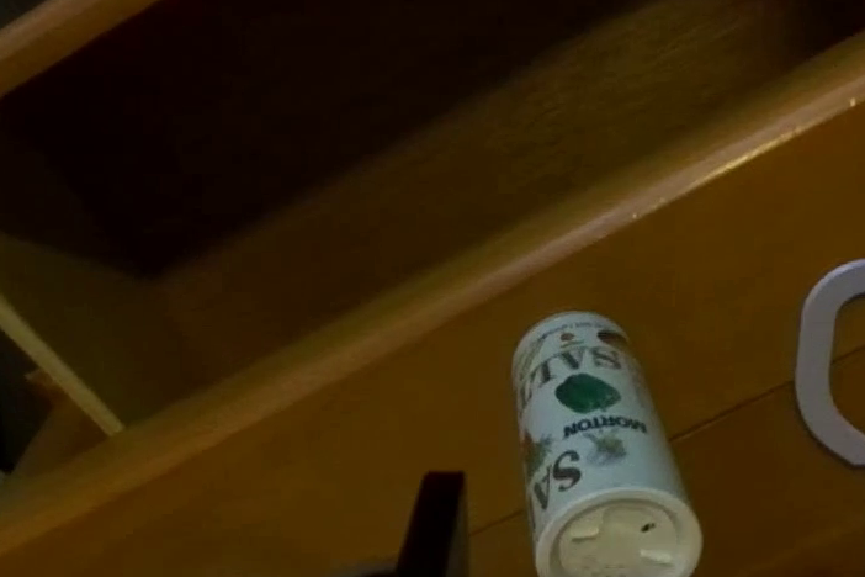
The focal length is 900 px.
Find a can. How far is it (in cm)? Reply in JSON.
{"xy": [616, 530], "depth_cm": 21.3}
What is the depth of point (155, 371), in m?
0.510
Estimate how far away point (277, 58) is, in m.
0.484
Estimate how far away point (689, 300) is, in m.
0.286
